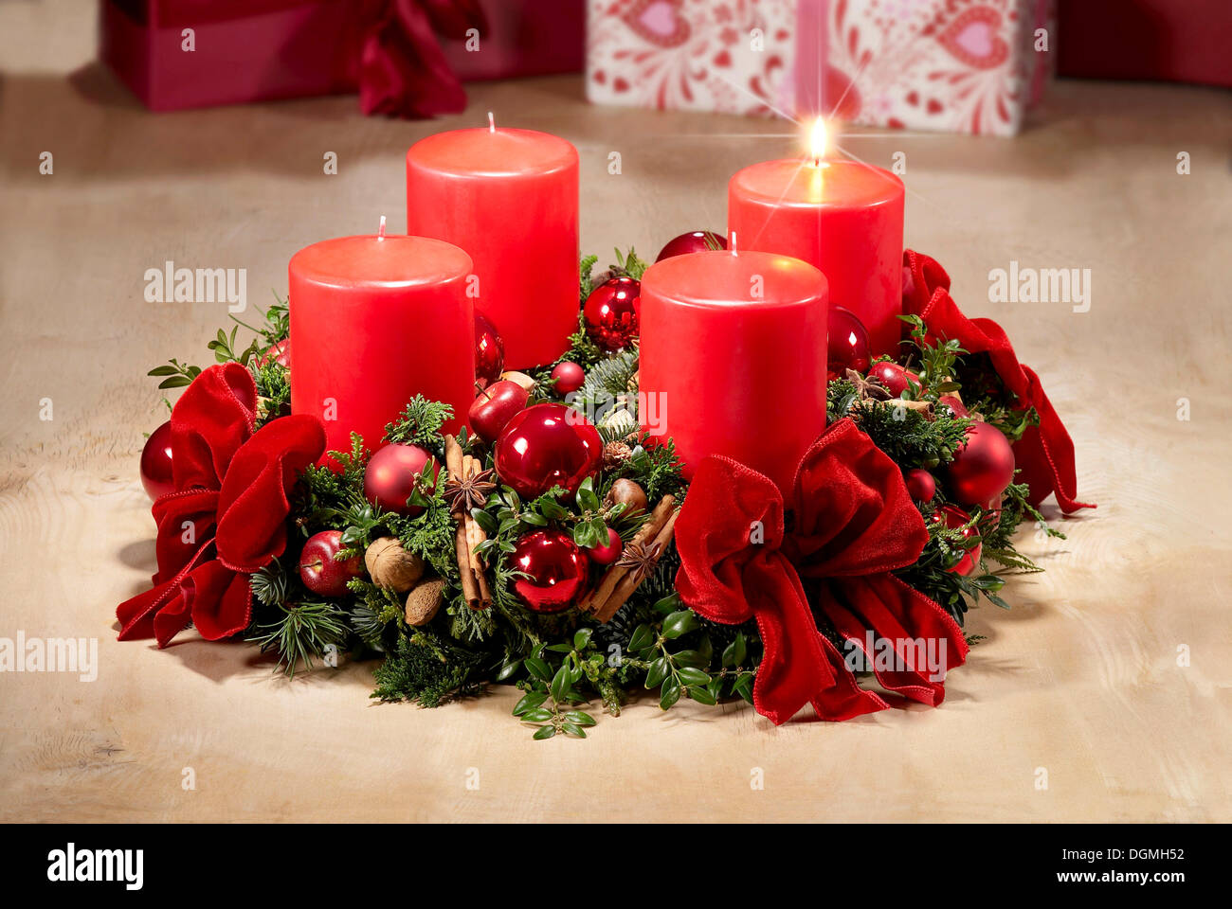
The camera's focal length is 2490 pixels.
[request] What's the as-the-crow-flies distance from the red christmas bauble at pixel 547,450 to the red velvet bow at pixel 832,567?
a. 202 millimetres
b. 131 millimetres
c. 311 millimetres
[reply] b
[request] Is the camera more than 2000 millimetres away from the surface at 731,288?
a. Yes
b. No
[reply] b
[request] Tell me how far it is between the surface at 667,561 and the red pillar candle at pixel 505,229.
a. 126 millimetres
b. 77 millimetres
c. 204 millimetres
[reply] c
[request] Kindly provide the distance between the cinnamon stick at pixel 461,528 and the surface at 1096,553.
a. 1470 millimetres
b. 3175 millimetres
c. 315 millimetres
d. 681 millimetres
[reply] c
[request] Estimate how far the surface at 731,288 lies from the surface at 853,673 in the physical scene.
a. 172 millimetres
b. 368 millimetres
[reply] a
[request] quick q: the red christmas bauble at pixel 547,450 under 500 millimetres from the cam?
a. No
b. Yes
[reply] a
